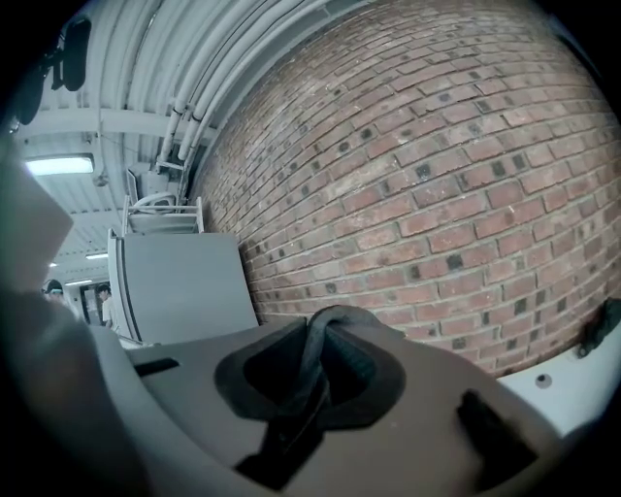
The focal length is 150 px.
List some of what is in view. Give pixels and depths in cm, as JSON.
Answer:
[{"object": "strap", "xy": [312, 374], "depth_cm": 8.9}]

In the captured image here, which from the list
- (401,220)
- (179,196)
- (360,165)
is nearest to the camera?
(401,220)

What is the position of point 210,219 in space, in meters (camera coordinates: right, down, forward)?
(-0.889, -0.255, 1.107)

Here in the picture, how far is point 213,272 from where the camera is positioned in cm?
56.2

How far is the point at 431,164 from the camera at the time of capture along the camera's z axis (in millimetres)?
275

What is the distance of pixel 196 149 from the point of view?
3.279ft

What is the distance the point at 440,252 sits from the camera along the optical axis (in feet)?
0.961

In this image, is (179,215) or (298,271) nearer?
(298,271)

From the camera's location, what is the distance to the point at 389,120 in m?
0.310

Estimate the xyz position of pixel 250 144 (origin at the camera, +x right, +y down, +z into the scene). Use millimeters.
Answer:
(-348, -592, 685)

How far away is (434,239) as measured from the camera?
297mm

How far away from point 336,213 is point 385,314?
339 mm

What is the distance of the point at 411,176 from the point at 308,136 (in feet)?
1.292

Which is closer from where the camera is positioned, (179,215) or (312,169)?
(312,169)

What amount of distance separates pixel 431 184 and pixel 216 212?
1.264 m

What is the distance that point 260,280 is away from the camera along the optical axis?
0.717 meters

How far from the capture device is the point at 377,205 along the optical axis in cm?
37.0

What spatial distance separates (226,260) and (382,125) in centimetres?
78.9
